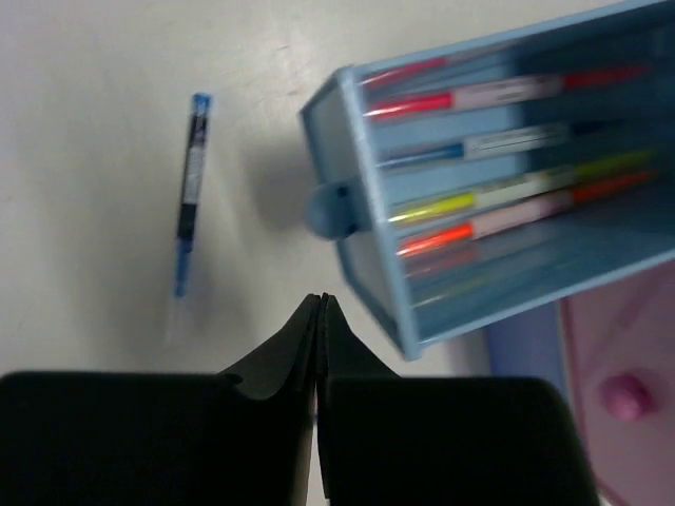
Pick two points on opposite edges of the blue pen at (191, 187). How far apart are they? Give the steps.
Actual size ≈ 11.3 cm
Endpoints: (179, 298), (202, 93)
Apparent size = sqrt((202 - 179)^2 + (298 - 93)^2) = 206 px
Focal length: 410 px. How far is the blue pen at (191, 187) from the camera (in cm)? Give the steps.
Depth = focal length * actual size / apparent size = 410 * 11.3 / 206 = 22.5 cm
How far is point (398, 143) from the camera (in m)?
0.16
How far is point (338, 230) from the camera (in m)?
0.13
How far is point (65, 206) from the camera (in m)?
0.22
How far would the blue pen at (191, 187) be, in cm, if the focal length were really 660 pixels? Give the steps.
Depth = focal length * actual size / apparent size = 660 * 11.3 / 206 = 36.2 cm
